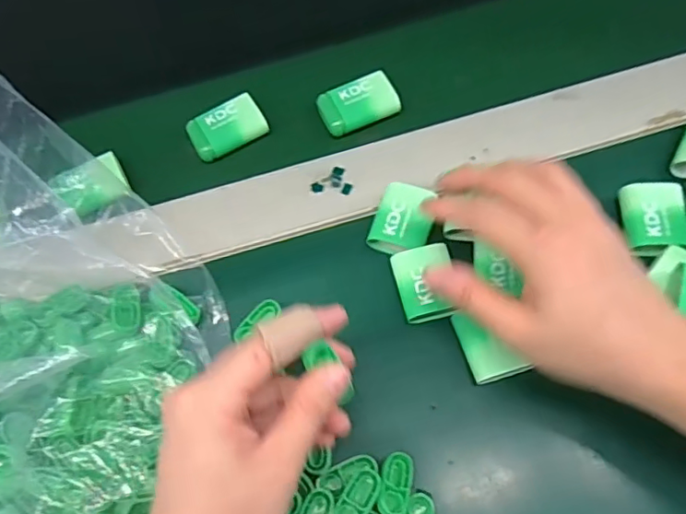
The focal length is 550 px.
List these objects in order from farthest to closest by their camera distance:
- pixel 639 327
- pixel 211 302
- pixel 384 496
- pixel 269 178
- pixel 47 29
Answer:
pixel 47 29
pixel 269 178
pixel 211 302
pixel 384 496
pixel 639 327

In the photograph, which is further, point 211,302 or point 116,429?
point 211,302

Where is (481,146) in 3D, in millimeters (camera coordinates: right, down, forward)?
(92, -71, 383)

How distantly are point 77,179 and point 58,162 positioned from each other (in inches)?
0.53

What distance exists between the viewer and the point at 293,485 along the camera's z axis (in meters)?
0.22

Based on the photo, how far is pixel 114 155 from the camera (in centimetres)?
38.5

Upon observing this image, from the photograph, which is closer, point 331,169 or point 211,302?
point 211,302

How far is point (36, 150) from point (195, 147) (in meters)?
0.10

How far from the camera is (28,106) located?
12.03 inches

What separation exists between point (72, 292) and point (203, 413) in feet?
0.53

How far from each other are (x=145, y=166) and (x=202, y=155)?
0.04 meters

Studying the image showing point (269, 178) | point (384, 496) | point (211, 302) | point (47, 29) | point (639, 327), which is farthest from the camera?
point (47, 29)

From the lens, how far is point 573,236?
0.26 m

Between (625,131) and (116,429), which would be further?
(625,131)

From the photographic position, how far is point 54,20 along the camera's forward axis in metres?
0.46

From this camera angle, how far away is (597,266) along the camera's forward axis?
254 millimetres

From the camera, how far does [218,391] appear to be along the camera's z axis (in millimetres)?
216

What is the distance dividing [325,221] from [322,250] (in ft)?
0.51

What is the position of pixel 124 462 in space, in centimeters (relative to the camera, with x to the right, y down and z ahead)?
(-10.8, 10.2, 26.0)

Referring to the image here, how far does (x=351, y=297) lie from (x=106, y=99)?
28.6cm

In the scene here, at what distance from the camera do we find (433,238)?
0.35 meters

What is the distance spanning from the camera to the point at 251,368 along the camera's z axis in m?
0.22

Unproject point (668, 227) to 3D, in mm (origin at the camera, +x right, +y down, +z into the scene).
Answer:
(191, -16, 338)
